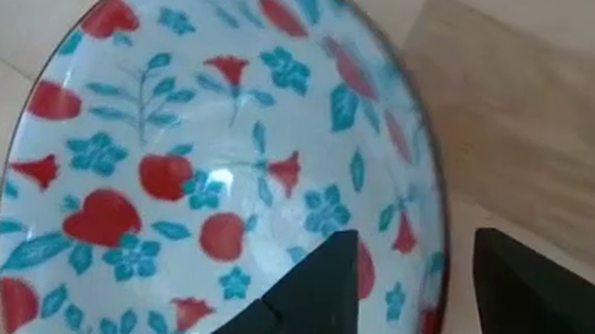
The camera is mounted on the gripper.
[request] If I want the fingers aimed exactly at the flowered bowl @ (223, 140), how do I shift them without going forward (cm)?
[reply] left: 5.3 and up: 0.7
[request] Please report the distance between the lens and the flowered bowl @ (223, 140). Give it in cm. Digits only.
[reply] 15.9
